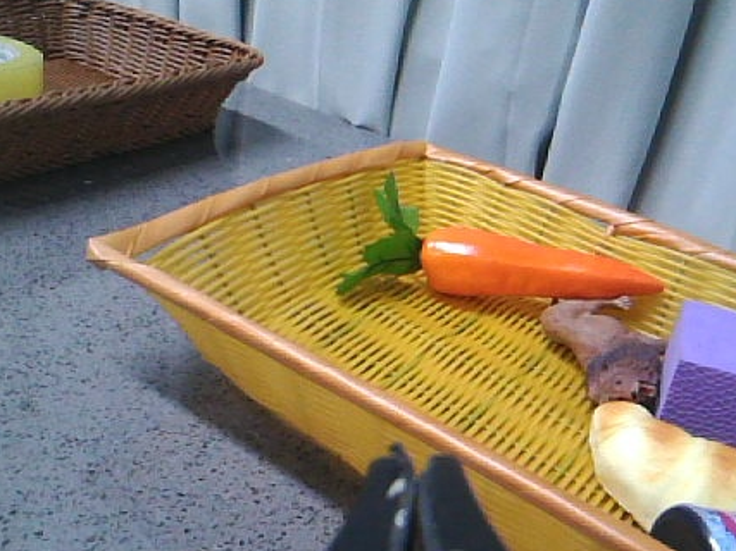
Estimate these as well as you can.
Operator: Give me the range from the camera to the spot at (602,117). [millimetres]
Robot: It's 658 mm away.
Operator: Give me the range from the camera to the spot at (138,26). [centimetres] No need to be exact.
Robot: It's about 75 cm away.
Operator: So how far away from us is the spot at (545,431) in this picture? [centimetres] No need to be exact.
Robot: It's about 40 cm away.
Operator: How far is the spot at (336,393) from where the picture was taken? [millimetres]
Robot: That's 302 mm.
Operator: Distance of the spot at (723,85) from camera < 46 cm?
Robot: No
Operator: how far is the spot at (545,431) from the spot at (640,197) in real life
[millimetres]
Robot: It's about 344 mm.
